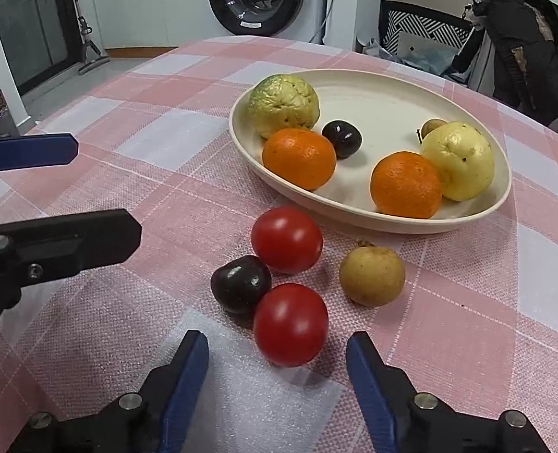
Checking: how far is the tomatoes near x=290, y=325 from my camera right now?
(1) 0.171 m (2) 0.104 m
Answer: 2
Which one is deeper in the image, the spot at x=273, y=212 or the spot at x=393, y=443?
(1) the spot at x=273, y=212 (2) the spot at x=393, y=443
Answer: 1
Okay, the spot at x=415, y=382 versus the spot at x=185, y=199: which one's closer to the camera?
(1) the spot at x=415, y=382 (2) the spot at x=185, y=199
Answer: 1
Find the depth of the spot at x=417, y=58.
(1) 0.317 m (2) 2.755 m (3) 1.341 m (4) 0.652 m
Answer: 3
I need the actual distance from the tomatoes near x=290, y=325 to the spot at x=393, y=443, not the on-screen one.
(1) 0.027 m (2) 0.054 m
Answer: 2
